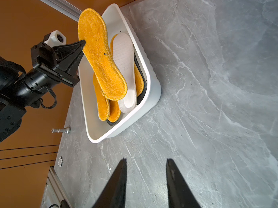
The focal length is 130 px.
The remaining forward travel before the fingers are even with the white storage box at (154, 91) is 19.1 cm.
With respect to the gripper tips, the lateral displacement of the white insole at (126, 67) is 5.9 cm left.
From the hand's current position, the white storage box at (154, 91) is to the right.
